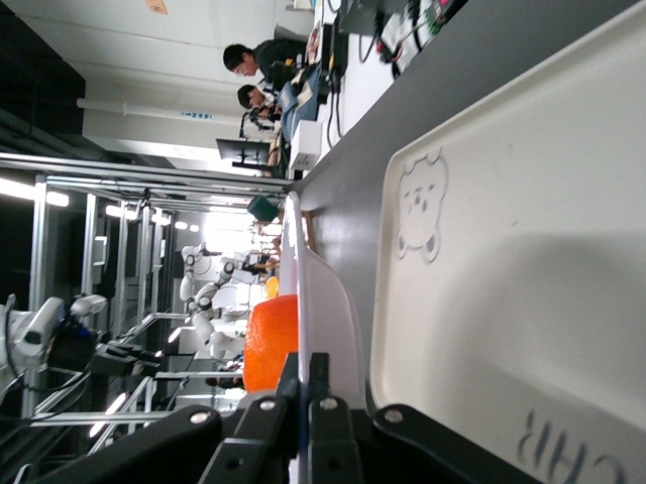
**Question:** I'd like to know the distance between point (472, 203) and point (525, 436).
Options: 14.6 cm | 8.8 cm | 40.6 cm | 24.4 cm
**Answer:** 14.6 cm

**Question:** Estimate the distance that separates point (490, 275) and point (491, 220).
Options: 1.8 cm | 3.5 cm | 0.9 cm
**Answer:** 3.5 cm

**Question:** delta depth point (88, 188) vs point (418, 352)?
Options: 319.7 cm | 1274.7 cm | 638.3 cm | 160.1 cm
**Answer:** 160.1 cm

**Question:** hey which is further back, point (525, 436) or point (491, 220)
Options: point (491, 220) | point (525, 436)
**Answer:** point (491, 220)

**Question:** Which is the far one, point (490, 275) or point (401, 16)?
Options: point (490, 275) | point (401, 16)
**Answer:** point (401, 16)

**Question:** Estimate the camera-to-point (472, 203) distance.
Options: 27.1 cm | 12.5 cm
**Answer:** 27.1 cm

